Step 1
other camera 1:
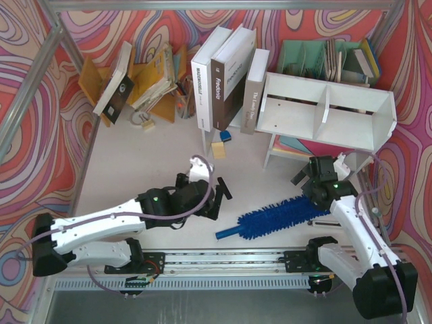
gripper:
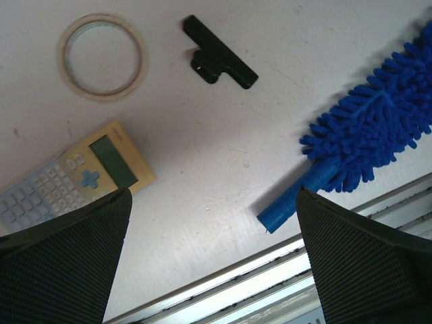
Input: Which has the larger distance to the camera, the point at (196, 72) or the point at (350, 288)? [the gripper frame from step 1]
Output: point at (196, 72)
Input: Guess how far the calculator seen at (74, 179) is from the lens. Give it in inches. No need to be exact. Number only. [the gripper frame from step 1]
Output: 11
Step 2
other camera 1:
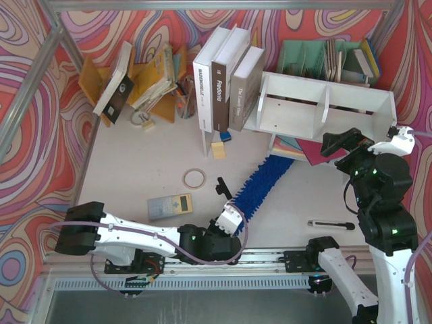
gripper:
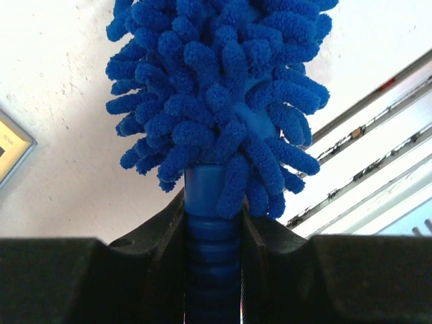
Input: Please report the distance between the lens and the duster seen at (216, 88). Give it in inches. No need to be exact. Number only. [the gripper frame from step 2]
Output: 4
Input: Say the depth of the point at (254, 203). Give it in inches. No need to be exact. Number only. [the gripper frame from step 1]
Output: 12
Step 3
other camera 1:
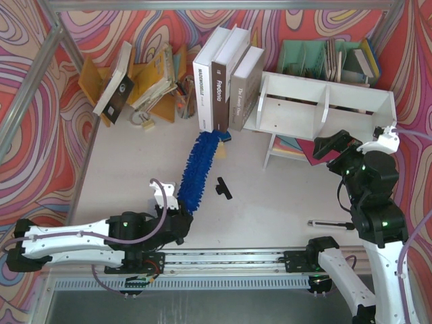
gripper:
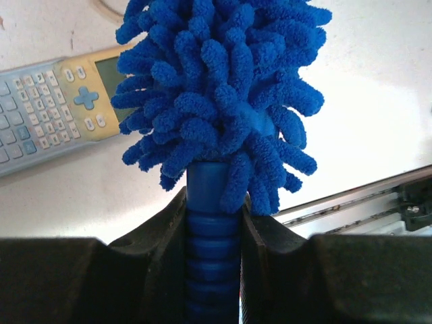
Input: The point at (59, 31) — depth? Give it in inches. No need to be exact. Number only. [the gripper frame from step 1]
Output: 11
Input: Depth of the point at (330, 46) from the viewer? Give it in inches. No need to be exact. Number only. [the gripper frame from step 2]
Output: 8
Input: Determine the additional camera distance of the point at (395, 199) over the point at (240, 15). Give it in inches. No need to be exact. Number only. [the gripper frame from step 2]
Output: 4
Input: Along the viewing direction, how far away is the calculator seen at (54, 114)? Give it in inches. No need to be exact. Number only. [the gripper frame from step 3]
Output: 9
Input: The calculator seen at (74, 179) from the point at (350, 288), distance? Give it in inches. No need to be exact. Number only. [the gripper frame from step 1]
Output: 11
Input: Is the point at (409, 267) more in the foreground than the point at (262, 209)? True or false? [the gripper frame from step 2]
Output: True.
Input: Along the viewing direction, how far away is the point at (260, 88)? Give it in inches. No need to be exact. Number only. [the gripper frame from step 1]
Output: 12
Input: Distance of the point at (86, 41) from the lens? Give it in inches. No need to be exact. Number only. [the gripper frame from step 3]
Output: 10
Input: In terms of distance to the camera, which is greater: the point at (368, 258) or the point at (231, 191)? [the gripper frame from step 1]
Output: point at (231, 191)
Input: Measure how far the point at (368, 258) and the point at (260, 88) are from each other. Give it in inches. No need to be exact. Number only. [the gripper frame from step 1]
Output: 10
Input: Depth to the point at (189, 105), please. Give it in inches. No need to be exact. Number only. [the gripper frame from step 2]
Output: 4
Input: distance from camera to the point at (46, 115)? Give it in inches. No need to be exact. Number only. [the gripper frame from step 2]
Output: 8
